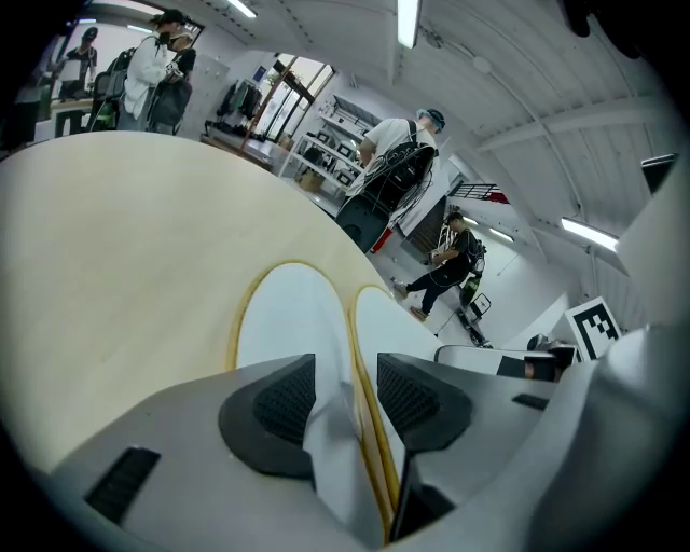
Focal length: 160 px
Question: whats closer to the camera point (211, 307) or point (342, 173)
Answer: Pretty sure it's point (211, 307).

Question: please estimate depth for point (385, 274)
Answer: 2.65 m or so.

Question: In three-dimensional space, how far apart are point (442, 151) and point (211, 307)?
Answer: Roughly 3.60 m.

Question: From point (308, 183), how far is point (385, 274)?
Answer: Looks like 2.05 m.

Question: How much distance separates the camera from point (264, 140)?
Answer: It's 4.72 m away.

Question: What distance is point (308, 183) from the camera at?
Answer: I'd estimate 2.59 m.

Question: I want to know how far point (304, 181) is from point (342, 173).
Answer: It's about 0.68 m.

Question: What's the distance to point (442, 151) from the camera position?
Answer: 2.25 m.

